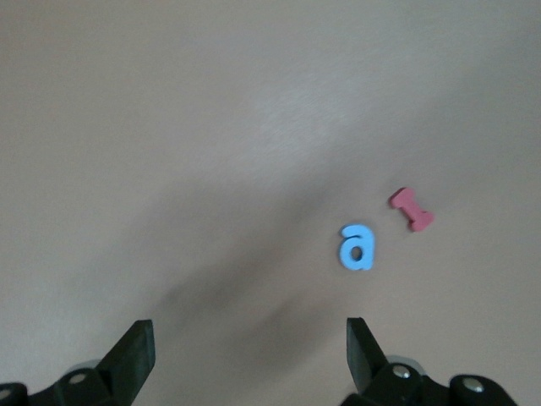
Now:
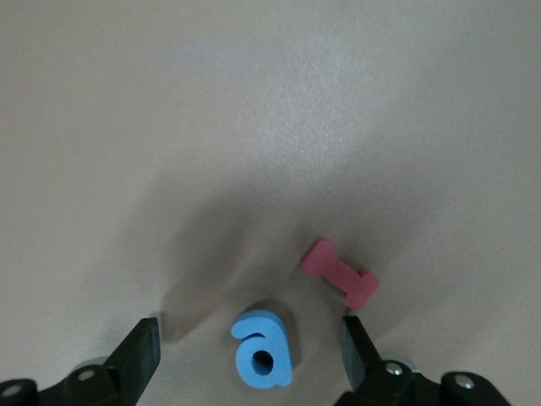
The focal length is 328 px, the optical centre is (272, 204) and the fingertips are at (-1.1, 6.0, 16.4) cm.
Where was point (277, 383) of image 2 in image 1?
[363, 267]
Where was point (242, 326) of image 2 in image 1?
[349, 229]
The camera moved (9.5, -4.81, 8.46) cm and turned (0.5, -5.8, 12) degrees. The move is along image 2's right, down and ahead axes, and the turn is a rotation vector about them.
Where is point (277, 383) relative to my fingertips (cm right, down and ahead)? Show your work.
Same point in image 1: (363, 267)
Lens distortion: small
Corrected for the turn = (363, 267) rotated by (-0.5, 5.8, -12) degrees = (412, 248)
Shift in x = 412 - 277 = 135 px
Pixels from centre = 412 - 272 = 140 px
Depth = (focal length * move right - pixels from centre * move ahead) / shift = (328 * 9.5 - 140 * 8.46) / 135 = (3116 - 1184.4) / 135 = 1931.6 / 135 = 14.3 cm
Right of the camera = (x - centre x) * depth / focal length = (277 - 272) * 14.3 / 328 = 0.2 cm
Down from the camera = (y - centre y) * depth / focal length = (383 - 204) * 14.3 / 328 = 7.8 cm
From the fingertips = (right, down, depth) - fingertips = (0.2, 7.8, 14.3) - (-1.1, 6.0, 16.4) = (1.3, 1.8, -2.1) cm
Would the fingertips close on that exact spot? maybe
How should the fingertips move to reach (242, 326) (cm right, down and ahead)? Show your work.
Same point in image 1: (349, 229)
Lens distortion: small
Corrected for the turn = (349, 229) rotated by (-0.5, 5.8, -12) degrees = (389, 212)
Shift in x = 389 - 242 = 147 px
Pixels from centre = 389 - 272 = 117 px
Depth = (focal length * move right - pixels from centre * move ahead) / shift = (328 * 9.5 - 117 * 8.46) / 147 = (3116 - 989.82) / 147 = 2126.18 / 147 = 14.5 cm
Right of the camera = (x - centre x) * depth / focal length = (242 - 272) * 14.5 / 328 = -1.3 cm
Down from the camera = (y - centre y) * depth / focal length = (326 - 204) * 14.5 / 328 = 5.4 cm
From the fingertips = (right, down, depth) - fingertips = (-1.3, 5.4, 14.5) - (-1.1, 6.0, 16.4) = (-0.2, -0.6, -1.9) cm
Would the fingertips close on that exact spot? yes
